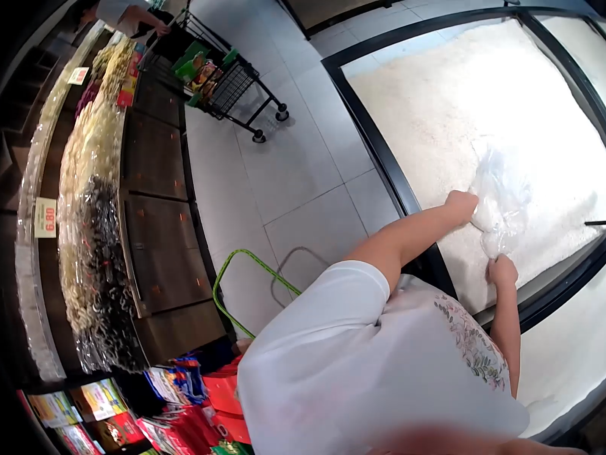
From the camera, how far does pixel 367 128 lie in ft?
1.522

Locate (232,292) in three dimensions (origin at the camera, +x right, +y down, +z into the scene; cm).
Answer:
(-53.5, 48.8, 165.9)

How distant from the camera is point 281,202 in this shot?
144.9 cm

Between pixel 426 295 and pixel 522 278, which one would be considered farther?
pixel 522 278

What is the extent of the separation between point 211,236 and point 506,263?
1.792 meters

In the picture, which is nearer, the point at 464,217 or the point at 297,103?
the point at 464,217

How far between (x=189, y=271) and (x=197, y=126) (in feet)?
4.084

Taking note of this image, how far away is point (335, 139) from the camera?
4.371ft

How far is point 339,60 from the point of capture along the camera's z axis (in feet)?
1.625

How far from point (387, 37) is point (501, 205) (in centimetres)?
53.3

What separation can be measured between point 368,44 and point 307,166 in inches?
37.56

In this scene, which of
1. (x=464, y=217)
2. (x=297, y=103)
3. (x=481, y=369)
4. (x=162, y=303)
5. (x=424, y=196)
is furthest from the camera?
(x=297, y=103)

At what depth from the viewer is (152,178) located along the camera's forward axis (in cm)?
138.7

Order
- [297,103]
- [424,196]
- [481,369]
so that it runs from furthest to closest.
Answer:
[297,103]
[424,196]
[481,369]

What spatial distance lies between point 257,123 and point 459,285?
5.165ft

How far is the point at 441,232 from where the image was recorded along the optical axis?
35.7cm

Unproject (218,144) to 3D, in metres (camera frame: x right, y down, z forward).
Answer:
(-0.699, -0.657, 1.717)

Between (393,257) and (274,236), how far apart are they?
4.018 feet

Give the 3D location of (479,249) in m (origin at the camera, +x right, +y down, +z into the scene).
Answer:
(0.439, 0.060, 0.461)

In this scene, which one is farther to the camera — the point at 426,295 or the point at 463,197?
the point at 463,197

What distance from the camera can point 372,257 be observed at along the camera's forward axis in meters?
0.290

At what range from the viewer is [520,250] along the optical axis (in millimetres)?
404

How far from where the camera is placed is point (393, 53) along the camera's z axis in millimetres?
506
